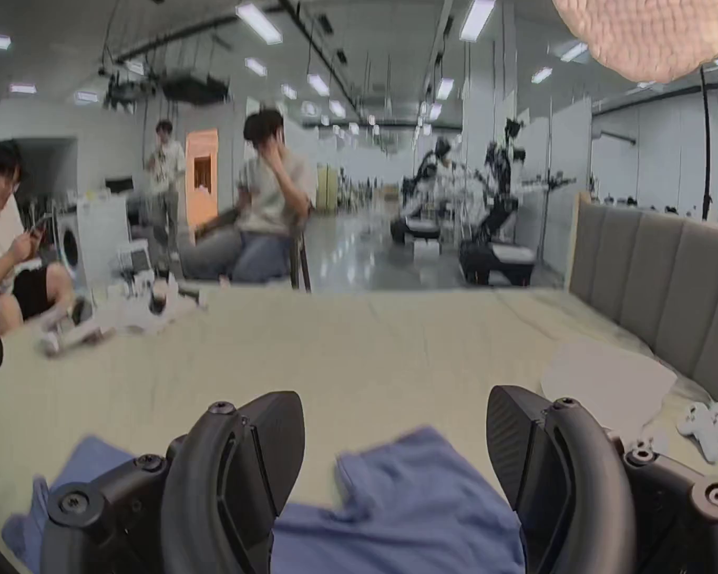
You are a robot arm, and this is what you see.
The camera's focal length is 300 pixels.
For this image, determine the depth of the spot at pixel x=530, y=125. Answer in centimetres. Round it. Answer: I'd estimate 308 centimetres.
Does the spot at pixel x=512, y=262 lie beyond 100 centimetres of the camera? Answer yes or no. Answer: yes
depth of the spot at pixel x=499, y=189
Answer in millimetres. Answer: Roughly 2441 millimetres from the viewpoint.
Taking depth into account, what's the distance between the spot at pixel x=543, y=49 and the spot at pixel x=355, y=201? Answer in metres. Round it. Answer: Around 6.00 metres, point to point.
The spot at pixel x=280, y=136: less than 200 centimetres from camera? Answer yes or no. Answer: yes
